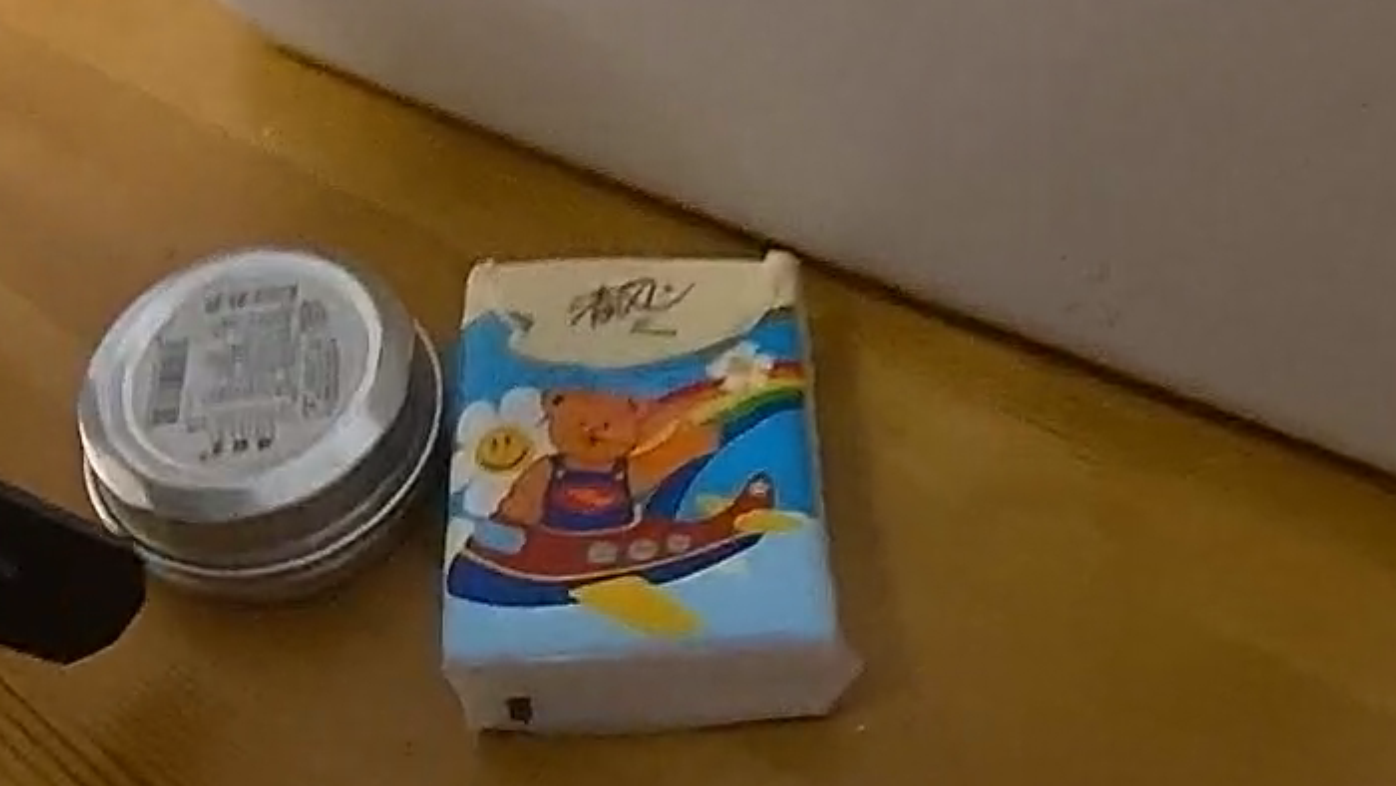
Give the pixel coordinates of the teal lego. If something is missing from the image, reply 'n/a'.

n/a

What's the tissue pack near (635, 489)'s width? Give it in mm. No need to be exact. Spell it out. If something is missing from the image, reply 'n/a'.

forty-eight millimetres

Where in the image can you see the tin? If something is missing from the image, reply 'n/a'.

(256, 419)

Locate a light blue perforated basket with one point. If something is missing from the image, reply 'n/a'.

n/a

